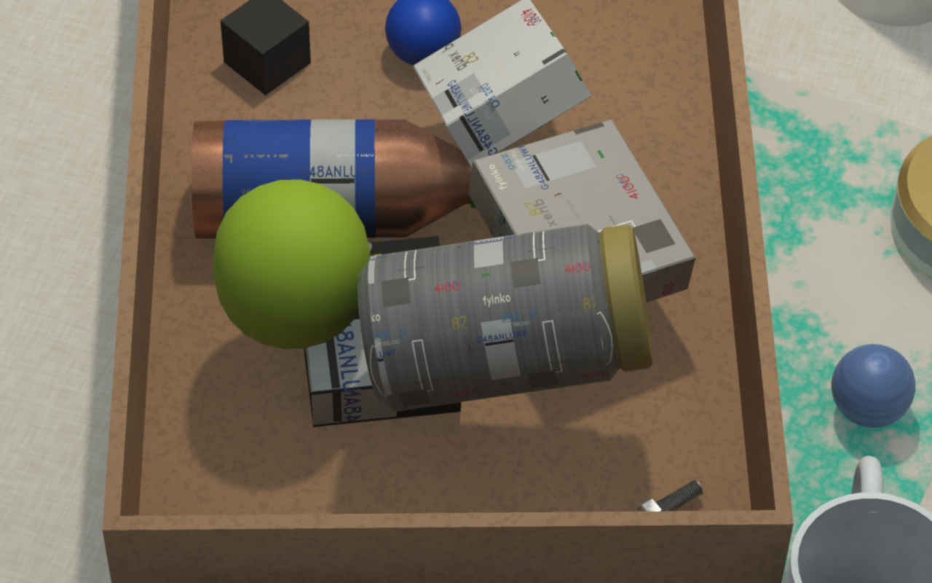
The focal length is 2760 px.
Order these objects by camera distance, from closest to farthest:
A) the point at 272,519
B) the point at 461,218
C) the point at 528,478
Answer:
1. the point at 272,519
2. the point at 528,478
3. the point at 461,218

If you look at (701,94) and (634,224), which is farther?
(701,94)

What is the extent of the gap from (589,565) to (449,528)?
0.230 ft

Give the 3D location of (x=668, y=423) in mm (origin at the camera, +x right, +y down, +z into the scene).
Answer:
(97, 63, 1318)

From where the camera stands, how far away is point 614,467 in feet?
4.272

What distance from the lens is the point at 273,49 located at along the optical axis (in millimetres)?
1417

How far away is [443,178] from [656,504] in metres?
0.197

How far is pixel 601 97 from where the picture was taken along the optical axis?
4.726 feet

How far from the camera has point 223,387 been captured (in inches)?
52.23

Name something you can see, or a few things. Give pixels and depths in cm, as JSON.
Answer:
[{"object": "bolt", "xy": [673, 498], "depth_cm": 128.1}, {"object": "cube", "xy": [266, 43], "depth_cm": 141.6}]

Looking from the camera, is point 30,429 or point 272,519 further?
point 30,429

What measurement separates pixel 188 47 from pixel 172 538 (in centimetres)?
35.0

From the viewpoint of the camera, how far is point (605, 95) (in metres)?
1.441

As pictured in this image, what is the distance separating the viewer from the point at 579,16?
4.837 feet

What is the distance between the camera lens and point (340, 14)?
1473 mm

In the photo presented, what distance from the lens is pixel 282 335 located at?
1265mm

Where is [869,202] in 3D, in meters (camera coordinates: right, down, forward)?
(0.205, -0.045, 1.404)

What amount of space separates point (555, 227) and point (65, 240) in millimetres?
254
